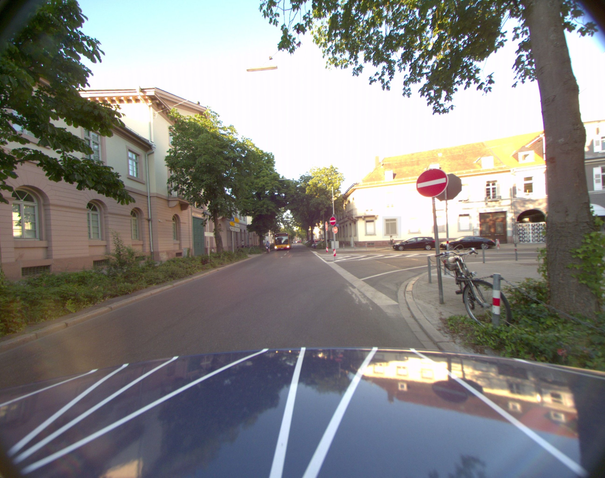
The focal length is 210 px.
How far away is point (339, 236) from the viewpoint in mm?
45323

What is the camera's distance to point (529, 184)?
88.5ft

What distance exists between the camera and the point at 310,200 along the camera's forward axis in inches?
1299

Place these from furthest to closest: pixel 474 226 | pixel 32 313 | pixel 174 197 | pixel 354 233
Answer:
1. pixel 354 233
2. pixel 474 226
3. pixel 174 197
4. pixel 32 313

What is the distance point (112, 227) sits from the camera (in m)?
13.5

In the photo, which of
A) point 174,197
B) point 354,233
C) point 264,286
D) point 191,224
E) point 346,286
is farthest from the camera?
point 354,233

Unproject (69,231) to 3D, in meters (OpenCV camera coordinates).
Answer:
(-12.12, -0.53, 11.02)

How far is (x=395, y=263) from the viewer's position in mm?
12419

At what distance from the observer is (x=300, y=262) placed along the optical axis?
1506cm

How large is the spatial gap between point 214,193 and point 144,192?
5946mm

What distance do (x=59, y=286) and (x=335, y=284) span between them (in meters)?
8.56

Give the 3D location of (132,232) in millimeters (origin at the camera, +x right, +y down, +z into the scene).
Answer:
(-12658, -666, 15715)

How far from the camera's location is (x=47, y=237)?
33.3 feet

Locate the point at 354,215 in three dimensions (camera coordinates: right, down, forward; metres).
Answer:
(7.64, -3.91, 31.74)

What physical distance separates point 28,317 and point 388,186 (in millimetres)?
30356

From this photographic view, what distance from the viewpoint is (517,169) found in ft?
75.5

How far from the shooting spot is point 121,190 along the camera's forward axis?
19.7ft

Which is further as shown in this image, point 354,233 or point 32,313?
point 354,233

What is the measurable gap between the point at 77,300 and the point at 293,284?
19.0 feet

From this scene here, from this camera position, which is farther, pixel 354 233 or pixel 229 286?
pixel 354 233

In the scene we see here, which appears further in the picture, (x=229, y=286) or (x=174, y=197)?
(x=174, y=197)

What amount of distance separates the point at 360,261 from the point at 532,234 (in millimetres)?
26849

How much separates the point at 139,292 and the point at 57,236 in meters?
7.41
